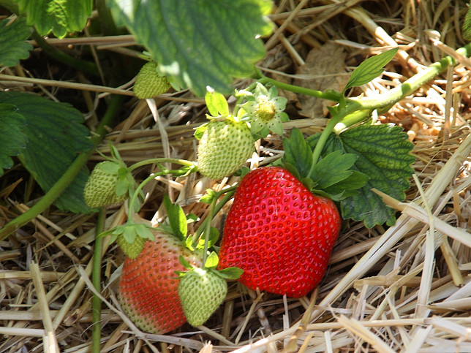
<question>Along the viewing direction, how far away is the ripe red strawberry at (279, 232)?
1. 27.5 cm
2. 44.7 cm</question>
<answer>1. 27.5 cm</answer>
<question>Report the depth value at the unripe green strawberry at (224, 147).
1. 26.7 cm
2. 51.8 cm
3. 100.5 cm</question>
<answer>1. 26.7 cm</answer>
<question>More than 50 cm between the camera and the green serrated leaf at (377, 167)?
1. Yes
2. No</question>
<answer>2. No</answer>
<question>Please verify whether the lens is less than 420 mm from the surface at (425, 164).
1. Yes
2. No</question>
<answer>1. Yes</answer>
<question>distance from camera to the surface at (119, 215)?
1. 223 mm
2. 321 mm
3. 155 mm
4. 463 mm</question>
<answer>2. 321 mm</answer>
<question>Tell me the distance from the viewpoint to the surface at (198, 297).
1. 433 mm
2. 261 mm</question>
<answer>2. 261 mm</answer>
